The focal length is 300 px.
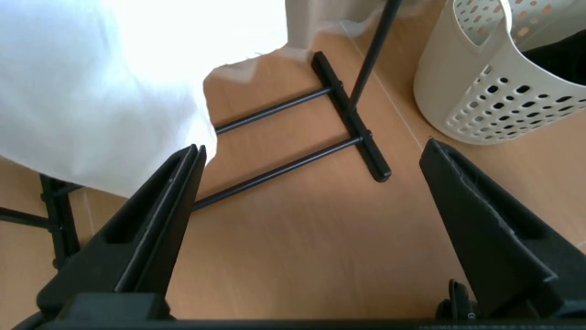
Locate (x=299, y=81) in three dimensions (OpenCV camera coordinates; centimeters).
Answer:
(2.5, -24.0, 86.1)

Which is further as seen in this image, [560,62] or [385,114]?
[385,114]

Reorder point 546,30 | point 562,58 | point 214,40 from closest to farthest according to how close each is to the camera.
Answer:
point 214,40 < point 562,58 < point 546,30

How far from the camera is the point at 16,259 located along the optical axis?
68.1 cm

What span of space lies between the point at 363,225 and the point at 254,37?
1.593 feet

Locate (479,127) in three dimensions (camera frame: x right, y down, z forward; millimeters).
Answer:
(433, -85, 686)

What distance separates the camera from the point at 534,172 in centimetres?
77.1

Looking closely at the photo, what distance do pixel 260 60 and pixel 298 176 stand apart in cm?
37.4

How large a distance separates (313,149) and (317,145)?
16 millimetres

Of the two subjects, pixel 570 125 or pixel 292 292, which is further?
pixel 570 125

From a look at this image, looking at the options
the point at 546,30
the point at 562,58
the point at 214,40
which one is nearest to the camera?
the point at 214,40

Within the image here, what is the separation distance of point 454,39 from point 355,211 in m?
0.417

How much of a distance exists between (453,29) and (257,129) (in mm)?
491

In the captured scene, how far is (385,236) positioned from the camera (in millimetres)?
709

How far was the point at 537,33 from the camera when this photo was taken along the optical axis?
76.3cm

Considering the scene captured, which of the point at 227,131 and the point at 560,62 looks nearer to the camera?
the point at 560,62

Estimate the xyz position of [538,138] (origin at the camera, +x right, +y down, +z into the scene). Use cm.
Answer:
(67.1, -7.0, 80.5)

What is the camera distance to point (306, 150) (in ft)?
2.568

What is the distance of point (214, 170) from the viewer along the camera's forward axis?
0.761 meters

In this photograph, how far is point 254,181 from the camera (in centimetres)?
72.7

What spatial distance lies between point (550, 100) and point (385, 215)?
15.26 inches

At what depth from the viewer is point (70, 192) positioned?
71.9 centimetres

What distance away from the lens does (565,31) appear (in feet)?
2.343
